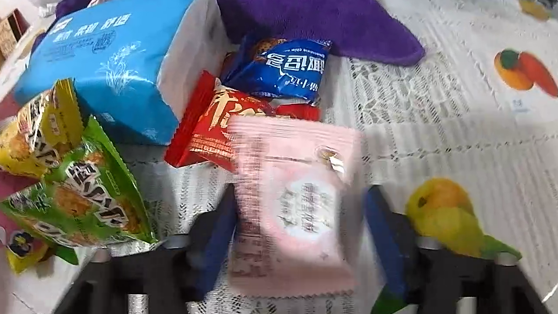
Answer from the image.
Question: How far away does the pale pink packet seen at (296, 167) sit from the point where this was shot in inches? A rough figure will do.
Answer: ~4 in

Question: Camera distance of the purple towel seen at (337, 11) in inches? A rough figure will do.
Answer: ~6 in

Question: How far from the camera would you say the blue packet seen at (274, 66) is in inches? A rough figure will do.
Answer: ~6 in

